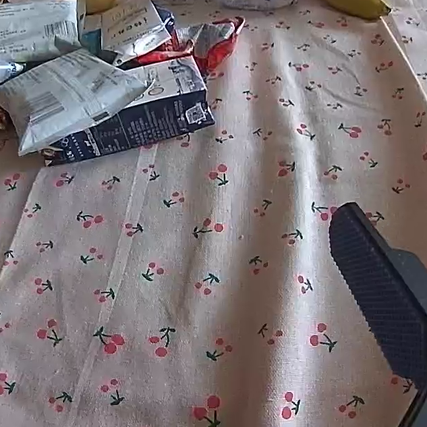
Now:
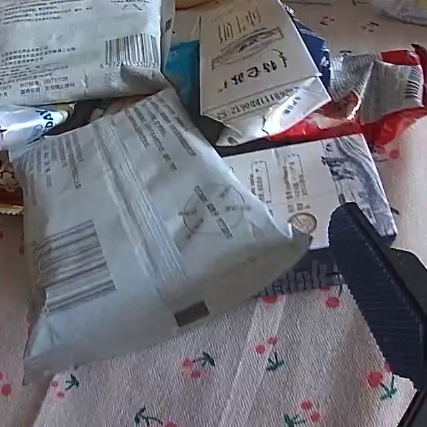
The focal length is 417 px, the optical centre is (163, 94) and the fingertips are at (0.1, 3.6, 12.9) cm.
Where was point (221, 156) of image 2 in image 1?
[113, 65]
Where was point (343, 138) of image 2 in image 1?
[180, 58]
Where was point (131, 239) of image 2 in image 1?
[70, 92]
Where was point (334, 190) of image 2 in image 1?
[173, 77]
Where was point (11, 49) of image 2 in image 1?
out of view
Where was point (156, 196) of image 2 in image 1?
[81, 78]
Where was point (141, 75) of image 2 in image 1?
[67, 42]
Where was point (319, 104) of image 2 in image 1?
[165, 39]
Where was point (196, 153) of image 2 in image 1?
[99, 62]
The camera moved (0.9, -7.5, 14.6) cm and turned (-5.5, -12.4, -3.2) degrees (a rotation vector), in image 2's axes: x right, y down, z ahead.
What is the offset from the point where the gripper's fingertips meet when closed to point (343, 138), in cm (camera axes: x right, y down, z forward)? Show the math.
In image 1: (180, 58)
Lens distortion: significant, but it mostly cancels in the depth
With the camera's turn undone = (180, 58) rotated by (5.5, 12.4, 3.2) degrees = (277, 19)
Parallax in y = 19 − 138 = -119 px
Pixels from centre = 19 − 94 = -75 px
Depth = (focal length × move down − pixels from centre × move ahead) / parallax = (417 × (-7.5) − (-75) × 14.6) / (-119) = (-3127.5 − (-1095)) / (-119) = -2032.5 / (-119) = 17.1 cm
Right of the camera ≈ 7.9 cm
Down from the camera ≈ 2.0 cm
From the fingertips = (right, down, depth) − fingertips = (7.9, 2.0, 17.1) − (0.1, 3.6, 12.9) = (7.8, -1.6, 4.2) cm
Between the fingers? no
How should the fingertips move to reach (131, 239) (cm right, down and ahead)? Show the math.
In image 1: (70, 92)
Lens distortion: small
With the camera's turn undone = (70, 92) rotated by (5.5, 12.4, 3.2) degrees = (163, 50)
Parallax in y = 50 − 239 = -189 px
Pixels from centre = 50 − 94 = -44 px
Depth = (focal length × move down − pixels from centre × move ahead) / parallax = (417 × (-7.5) − (-44) × 14.6) / (-189) = (-3127.5 − (-642.4)) / (-189) = -2485.1 / (-189) = 13.1 cm
Right of the camera ≈ -1.0 cm
Down from the camera ≈ 4.8 cm
From the fingertips = (right, down, depth) − fingertips = (-1.0, 4.8, 13.1) − (0.1, 3.6, 12.9) = (-1.1, 1.2, 0.2) cm
Between the fingers? maybe
